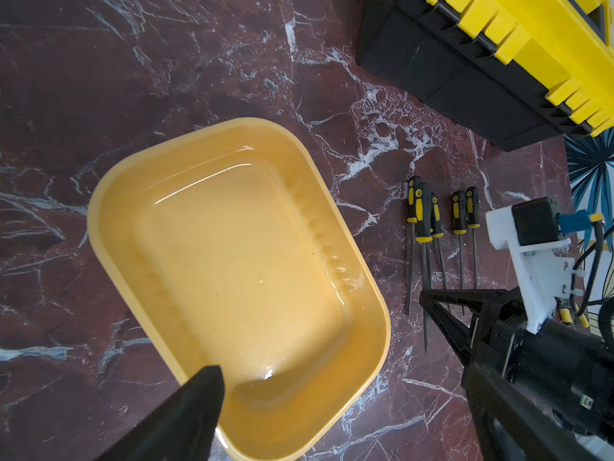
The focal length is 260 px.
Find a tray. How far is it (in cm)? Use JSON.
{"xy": [223, 244], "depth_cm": 25.0}
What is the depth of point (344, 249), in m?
0.26
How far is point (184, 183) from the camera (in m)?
0.24
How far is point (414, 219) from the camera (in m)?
0.35
